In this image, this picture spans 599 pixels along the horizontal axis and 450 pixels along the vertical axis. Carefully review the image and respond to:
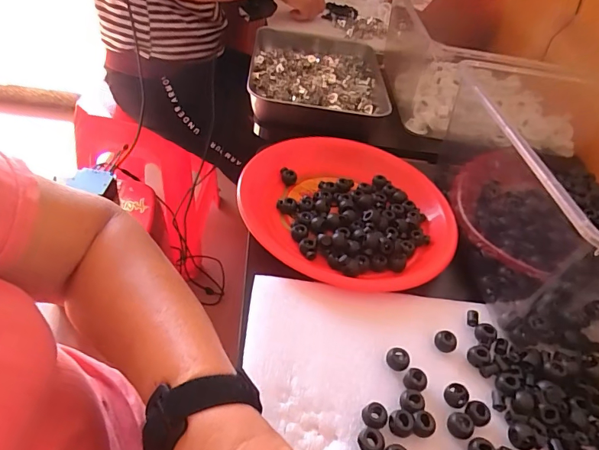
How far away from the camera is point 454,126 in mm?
617

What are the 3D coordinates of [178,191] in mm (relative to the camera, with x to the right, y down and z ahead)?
(-318, -88, 1112)

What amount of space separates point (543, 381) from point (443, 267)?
124 millimetres

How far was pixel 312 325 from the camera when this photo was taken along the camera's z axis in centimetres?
35.8

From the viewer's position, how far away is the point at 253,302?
36.6 cm

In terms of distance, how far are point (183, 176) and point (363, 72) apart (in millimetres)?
559

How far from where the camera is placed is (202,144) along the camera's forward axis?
0.952m

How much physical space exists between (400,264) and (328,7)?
29.80 inches

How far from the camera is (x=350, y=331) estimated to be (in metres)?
0.359

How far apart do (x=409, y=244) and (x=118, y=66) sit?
29.18 inches

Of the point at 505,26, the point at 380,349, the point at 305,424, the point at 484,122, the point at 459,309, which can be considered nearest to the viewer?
the point at 305,424

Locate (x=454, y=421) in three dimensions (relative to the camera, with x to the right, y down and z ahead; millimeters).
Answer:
(113, 144, 314)

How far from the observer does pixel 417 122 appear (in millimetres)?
603

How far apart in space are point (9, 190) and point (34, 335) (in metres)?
0.093

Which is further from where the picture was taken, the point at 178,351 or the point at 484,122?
the point at 484,122

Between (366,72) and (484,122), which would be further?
(366,72)

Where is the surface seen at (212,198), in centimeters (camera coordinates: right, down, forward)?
(-31.3, -9.5, 151.6)

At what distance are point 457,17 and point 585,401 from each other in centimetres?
83.6

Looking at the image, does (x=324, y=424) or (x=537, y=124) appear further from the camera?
(x=537, y=124)

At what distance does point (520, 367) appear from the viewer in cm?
35.2

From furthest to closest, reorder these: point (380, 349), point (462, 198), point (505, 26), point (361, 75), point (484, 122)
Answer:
1. point (505, 26)
2. point (361, 75)
3. point (484, 122)
4. point (462, 198)
5. point (380, 349)

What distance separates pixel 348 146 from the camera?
544mm

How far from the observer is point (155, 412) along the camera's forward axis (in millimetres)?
253
